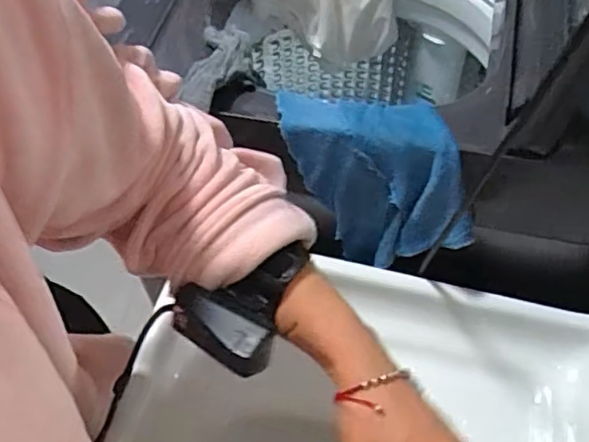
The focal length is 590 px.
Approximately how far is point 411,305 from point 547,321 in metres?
0.13

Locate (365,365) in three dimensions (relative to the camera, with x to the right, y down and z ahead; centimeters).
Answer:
(4.5, 9.0, 37.1)

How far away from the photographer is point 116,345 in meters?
0.49

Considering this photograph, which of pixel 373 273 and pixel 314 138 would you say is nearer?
pixel 314 138

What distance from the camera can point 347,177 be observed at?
1.797ft

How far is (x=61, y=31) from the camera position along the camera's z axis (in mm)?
266

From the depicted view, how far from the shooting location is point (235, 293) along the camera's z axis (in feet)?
1.27

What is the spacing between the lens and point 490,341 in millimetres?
569

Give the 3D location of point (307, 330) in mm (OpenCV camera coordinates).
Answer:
(9, 69, 378)

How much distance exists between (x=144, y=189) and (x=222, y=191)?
4.9 cm

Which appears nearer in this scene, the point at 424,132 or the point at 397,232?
the point at 424,132

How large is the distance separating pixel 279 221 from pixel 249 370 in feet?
0.32

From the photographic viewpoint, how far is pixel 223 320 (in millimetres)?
369

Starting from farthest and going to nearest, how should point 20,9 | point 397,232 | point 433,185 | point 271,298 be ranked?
point 397,232 > point 433,185 > point 271,298 > point 20,9

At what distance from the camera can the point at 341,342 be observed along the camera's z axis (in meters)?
0.37

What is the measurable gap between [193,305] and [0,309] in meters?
0.13

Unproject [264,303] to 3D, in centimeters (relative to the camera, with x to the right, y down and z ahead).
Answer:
(-1.9, 5.3, 38.6)

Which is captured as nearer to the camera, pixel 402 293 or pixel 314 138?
pixel 314 138

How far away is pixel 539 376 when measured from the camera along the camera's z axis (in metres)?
0.55

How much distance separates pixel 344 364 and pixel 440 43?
70.4cm

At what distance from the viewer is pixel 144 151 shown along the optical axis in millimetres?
353

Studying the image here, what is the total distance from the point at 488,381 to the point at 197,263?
1.072ft

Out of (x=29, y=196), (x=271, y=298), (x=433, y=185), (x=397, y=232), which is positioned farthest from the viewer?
(x=397, y=232)
